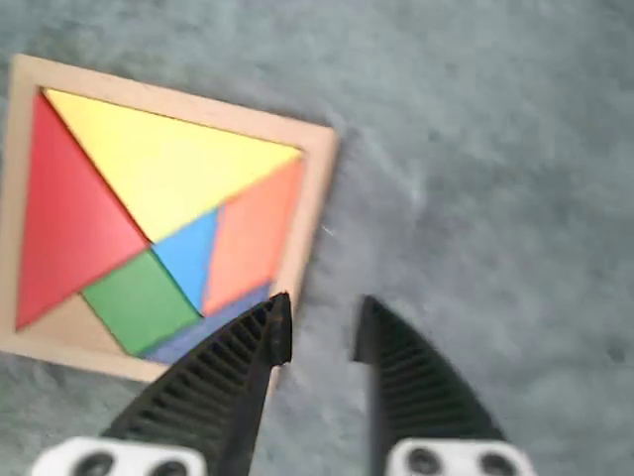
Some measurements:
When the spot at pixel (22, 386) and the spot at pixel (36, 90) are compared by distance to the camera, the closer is the spot at pixel (36, 90).
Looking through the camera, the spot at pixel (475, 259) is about 18.5 centimetres away.
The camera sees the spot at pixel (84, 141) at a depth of 16.7 centimetres.
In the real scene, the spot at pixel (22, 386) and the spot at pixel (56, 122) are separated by 12.2 centimetres, point to point.
